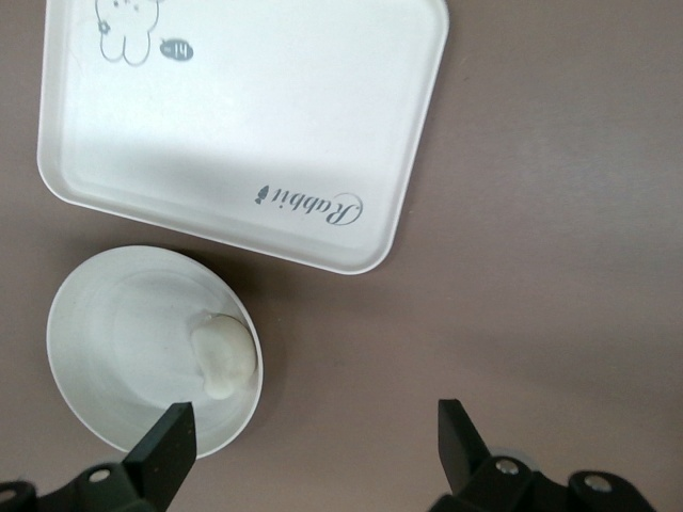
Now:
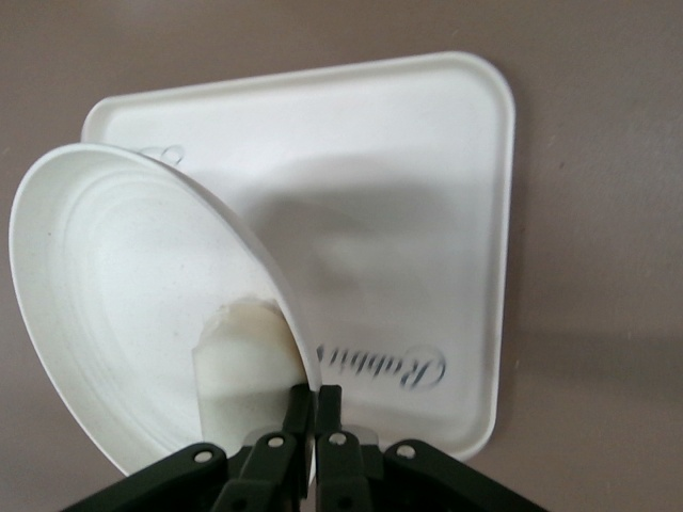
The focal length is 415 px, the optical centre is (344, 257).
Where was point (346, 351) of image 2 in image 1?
[286, 193]
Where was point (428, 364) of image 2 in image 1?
[349, 207]
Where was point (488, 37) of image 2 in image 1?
out of view
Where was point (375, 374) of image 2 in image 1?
[307, 212]
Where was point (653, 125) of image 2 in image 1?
[521, 64]
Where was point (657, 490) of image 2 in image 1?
[476, 298]
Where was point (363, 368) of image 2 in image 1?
[298, 207]
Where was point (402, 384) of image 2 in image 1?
[328, 221]
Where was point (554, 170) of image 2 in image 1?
[461, 80]
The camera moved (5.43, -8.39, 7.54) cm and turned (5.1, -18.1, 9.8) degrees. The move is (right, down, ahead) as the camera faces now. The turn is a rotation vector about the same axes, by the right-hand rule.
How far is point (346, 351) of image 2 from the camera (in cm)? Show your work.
Match in image 1: (286, 193)
Lens distortion: small
With the camera's turn undone = (286, 193) rotated by (-5.1, 18.1, -9.8) degrees = (411, 230)
Shift in y = 230 - 351 = -121 px
Pixels from centre = 230 - 257 = -27 px
Depth = (focal length × move down - pixels from centre × move ahead) / shift = (415 × (-8.39) - (-27) × 7.54) / (-121) = (-3481.85 - (-203.58)) / (-121) = -3278.27 / (-121) = 27.1 cm
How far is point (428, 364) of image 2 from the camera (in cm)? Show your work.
Match in image 1: (349, 207)
Lens distortion: small
With the camera's turn undone = (349, 207) rotated by (-5.1, 18.1, -9.8) degrees = (478, 231)
Shift in y = 231 - 364 = -133 px
Pixels from centre = 231 - 257 = -26 px
Depth = (focal length × move down - pixels from centre × move ahead) / shift = (415 × (-8.39) - (-26) × 7.54) / (-133) = (-3481.85 - (-196.04)) / (-133) = -3285.81 / (-133) = 24.7 cm
